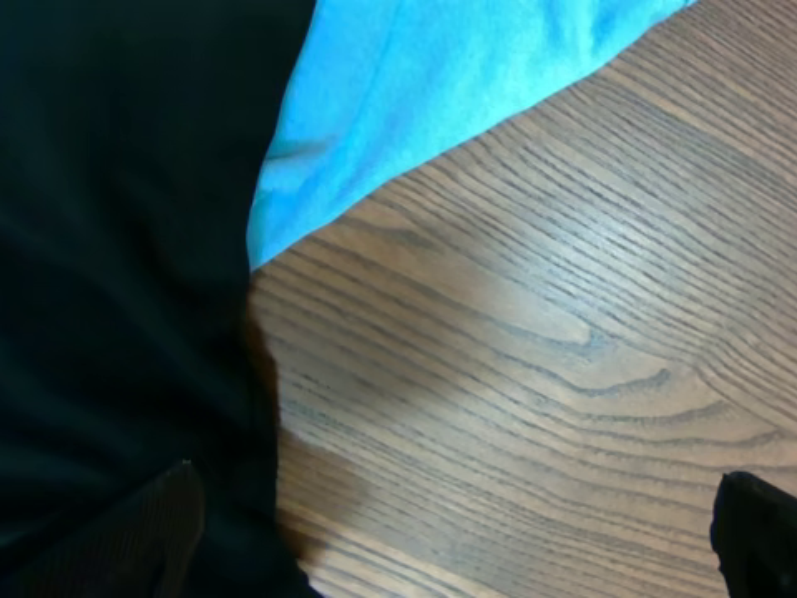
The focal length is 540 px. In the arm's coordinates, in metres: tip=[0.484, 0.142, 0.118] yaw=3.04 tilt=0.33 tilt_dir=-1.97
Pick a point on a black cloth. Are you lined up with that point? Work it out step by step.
Black cloth: at (105, 100)
Spot straight below the gripper: (428, 341)
Error right in the picture ≈ -0.108 m
Error up in the picture ≈ 0.085 m
Picture right, in the arm's axes = (cos(yaw), sin(yaw)) = (cos(3.04), sin(3.04)) = (-0.995, 0.101)
Picture up, in the arm's axes = (-sin(yaw), cos(yaw)) = (-0.101, -0.995)
Move = error right · picture right + error up · picture up = -0.108 · (-0.995, 0.101) + 0.085 · (-0.101, -0.995) = (0.099, -0.095) m
Goal = tip + move = (0.484, 0.142) + (0.099, -0.095) = (0.583, 0.047) m
Length of the move = √(0.099² + (-0.095)²) = 0.137 m
Lined up (within 0.02 m)? 0.137 ≥ 0.02, so no
